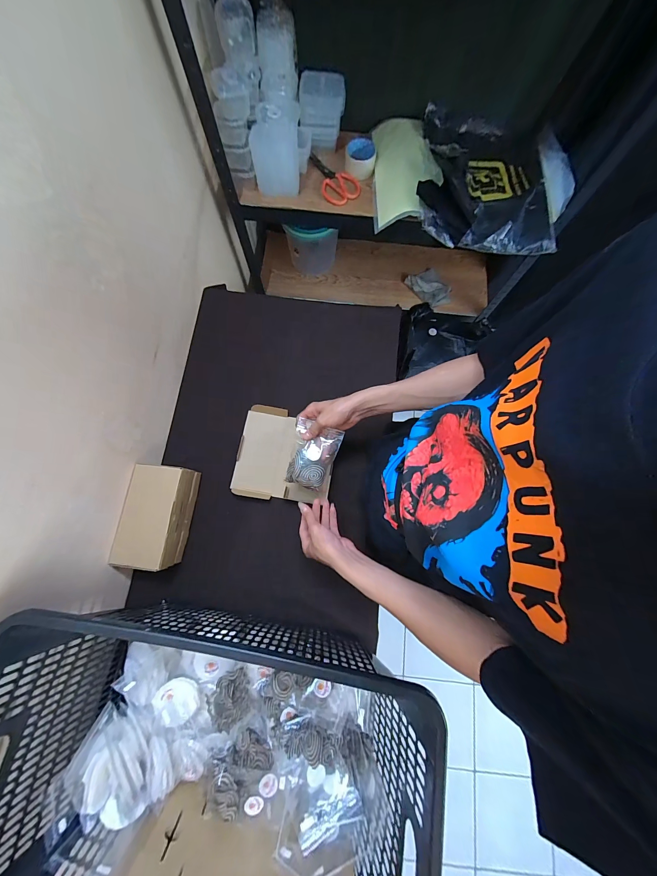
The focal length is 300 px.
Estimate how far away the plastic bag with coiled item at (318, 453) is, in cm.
62.6
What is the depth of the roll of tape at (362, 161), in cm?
81.6
